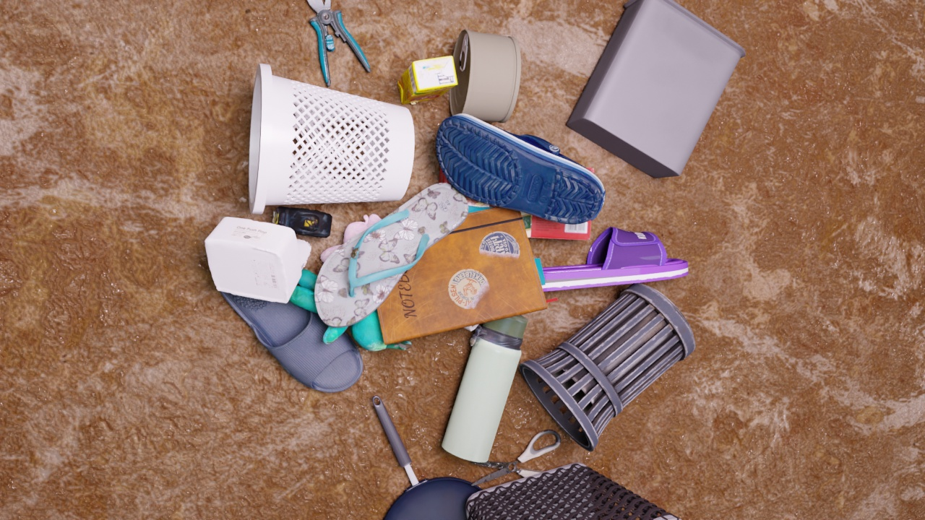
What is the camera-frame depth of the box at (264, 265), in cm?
90.6
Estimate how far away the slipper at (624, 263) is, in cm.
103.8
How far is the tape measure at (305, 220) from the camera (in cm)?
95.4
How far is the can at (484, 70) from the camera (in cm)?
96.6
